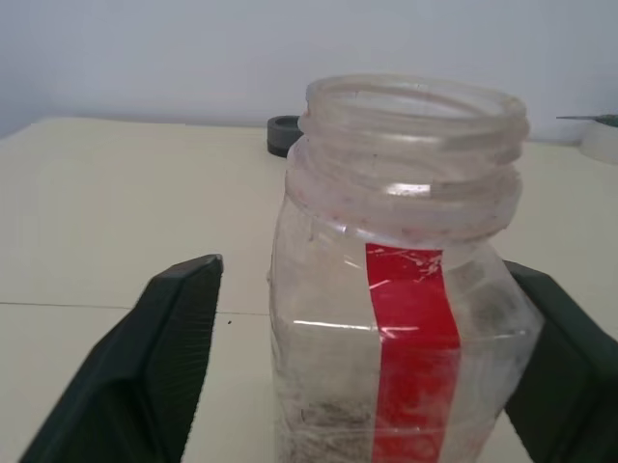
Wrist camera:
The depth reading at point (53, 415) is 6 cm.
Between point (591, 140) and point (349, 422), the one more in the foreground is point (349, 422).
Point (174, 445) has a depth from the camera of 7 cm.
